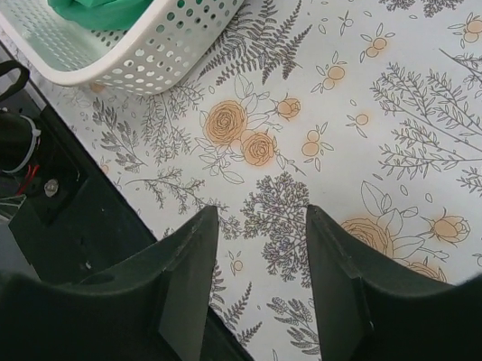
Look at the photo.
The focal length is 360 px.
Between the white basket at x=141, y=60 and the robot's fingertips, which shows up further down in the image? the robot's fingertips
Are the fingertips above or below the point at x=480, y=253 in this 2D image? above
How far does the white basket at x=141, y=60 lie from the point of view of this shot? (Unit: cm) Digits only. 26.5
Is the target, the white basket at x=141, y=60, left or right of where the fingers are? left
